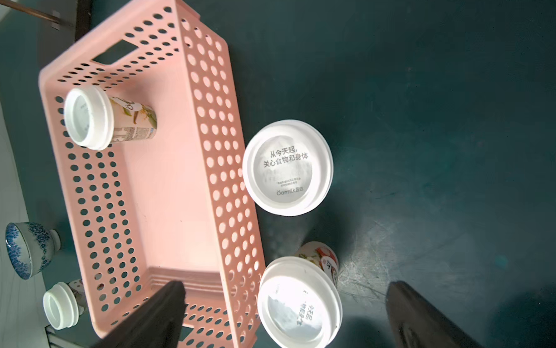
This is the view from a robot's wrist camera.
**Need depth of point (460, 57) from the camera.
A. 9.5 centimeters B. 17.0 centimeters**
B.

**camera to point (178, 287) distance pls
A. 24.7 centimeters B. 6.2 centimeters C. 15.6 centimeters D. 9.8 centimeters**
D.

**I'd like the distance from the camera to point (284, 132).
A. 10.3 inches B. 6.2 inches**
B.

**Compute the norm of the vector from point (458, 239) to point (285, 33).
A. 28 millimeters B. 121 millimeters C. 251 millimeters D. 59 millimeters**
C.

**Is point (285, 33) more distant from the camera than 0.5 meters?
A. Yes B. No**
B.

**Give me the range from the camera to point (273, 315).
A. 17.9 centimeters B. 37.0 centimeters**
A.

